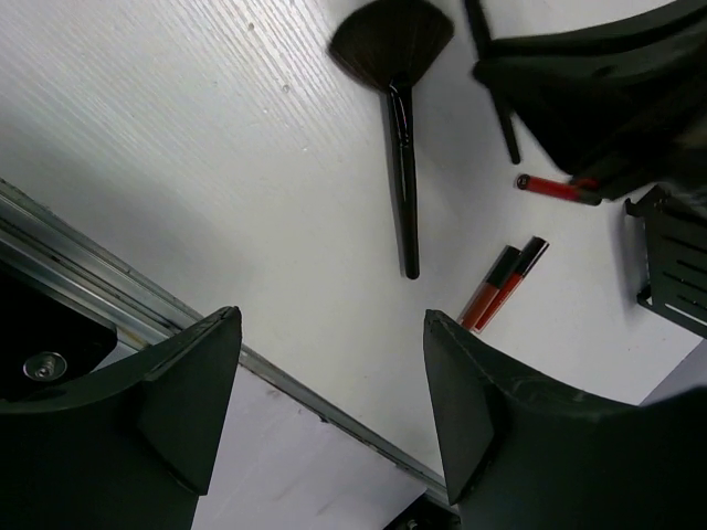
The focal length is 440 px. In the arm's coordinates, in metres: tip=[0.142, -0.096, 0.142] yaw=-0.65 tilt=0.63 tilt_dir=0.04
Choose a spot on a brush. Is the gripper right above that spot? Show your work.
Brush: pixel (389, 41)
Where the gripper would land: (226, 201)
Offset right in the picture: about 0.100 m
Offset up in the picture: about 0.083 m
Picture right, in the arm's axes = (cos(yaw), sin(yaw)) = (cos(-0.65), sin(-0.65)) = (0.796, -0.605)
Picture up, in the arm's axes = (-sin(yaw), cos(yaw)) = (0.605, 0.796)
Move = offset right * picture right + offset up * picture up = 0.100 * (0.796, -0.605) + 0.083 * (0.605, 0.796) = (0.130, 0.006) m
Target = tip + move = (0.142, -0.096) + (0.130, 0.006) = (0.272, -0.090) m
Distance to move = sqrt(0.130^2 + 0.006^2) = 0.130 m
Lined up (within 0.02 m)? 0.130 >= 0.02, so no
